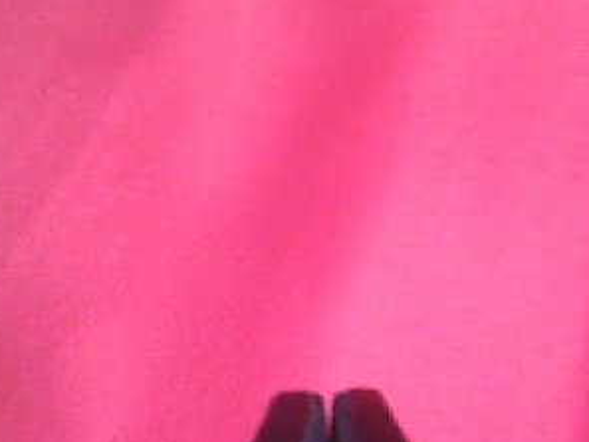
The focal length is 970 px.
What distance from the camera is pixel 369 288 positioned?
21.1cm

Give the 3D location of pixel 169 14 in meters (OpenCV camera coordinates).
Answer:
(-0.031, -0.051, 0.239)

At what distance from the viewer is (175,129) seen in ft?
0.748

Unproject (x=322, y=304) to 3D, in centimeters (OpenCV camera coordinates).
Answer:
(0.6, 1.8, 21.1)

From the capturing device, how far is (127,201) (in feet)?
0.733

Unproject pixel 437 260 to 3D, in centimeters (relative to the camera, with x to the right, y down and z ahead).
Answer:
(3.1, 0.9, 21.1)

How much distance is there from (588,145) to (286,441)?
0.450 feet

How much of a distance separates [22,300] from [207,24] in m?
0.078

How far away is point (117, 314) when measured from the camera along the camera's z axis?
0.215 meters

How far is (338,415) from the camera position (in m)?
0.108

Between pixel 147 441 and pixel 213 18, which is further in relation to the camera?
pixel 213 18

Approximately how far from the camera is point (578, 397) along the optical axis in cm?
20.0

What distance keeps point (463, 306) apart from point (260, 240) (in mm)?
46

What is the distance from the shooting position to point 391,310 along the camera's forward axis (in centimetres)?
20.9

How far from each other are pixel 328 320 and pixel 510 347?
0.039 m

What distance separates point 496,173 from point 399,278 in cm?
3.2

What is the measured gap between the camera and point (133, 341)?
213 millimetres

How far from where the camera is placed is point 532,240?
0.690ft

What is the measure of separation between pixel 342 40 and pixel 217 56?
3.0 centimetres
